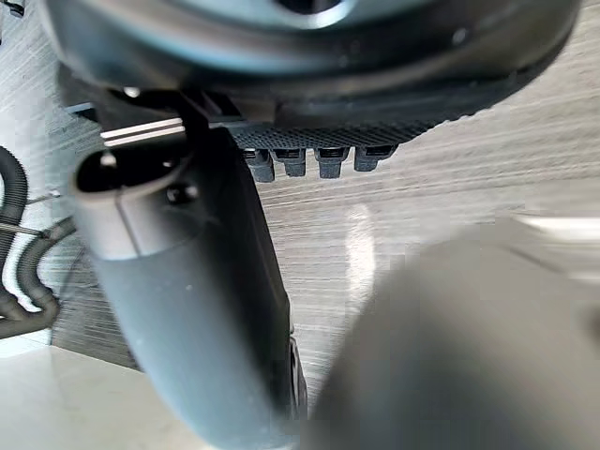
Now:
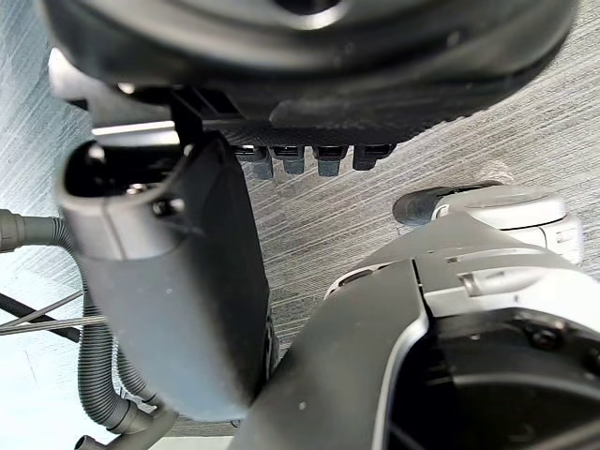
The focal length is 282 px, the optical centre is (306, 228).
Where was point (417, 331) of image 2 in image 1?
out of view
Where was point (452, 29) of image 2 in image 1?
on the gripper
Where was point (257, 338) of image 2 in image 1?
on the gripper
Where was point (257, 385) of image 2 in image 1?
on the gripper
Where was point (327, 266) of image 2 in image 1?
hidden
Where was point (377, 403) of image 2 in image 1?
out of view
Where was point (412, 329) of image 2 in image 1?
out of view
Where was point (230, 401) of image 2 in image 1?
on the gripper
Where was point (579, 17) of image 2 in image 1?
hidden
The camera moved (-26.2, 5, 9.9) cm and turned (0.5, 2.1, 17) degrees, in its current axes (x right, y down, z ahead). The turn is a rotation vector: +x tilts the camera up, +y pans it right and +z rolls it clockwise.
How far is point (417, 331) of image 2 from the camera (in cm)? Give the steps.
Same point in image 1: out of view, so can't triangulate
Estimated depth ≈ 7.2 cm
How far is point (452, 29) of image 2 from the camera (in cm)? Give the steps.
Same point in image 1: it moves with the camera, so can't triangulate
Estimated depth ≈ 4.1 cm
